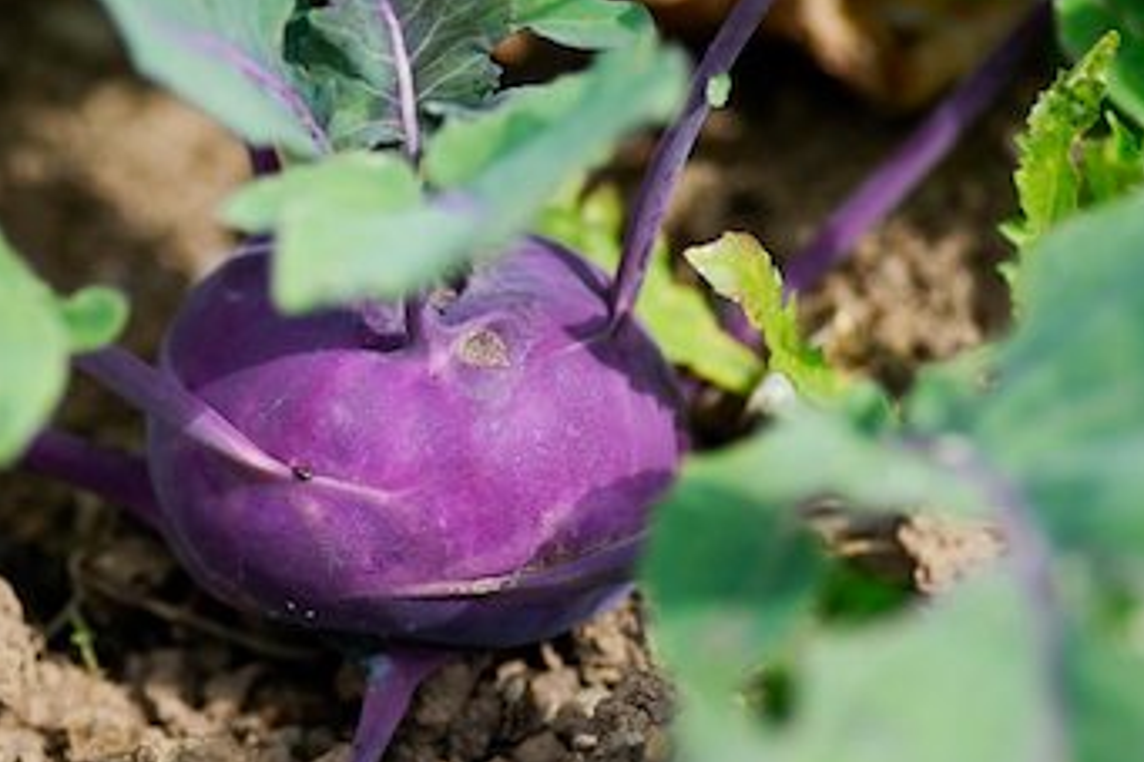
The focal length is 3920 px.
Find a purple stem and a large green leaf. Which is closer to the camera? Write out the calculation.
Purple stem: at (914, 156), depth ≈ 74.1 cm
Large green leaf: at (461, 182), depth ≈ 56.8 cm
Comparison: 56.8 < 74.1
Answer: large green leaf
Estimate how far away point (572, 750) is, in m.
0.65
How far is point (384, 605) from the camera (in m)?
0.64
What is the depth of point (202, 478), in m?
0.64
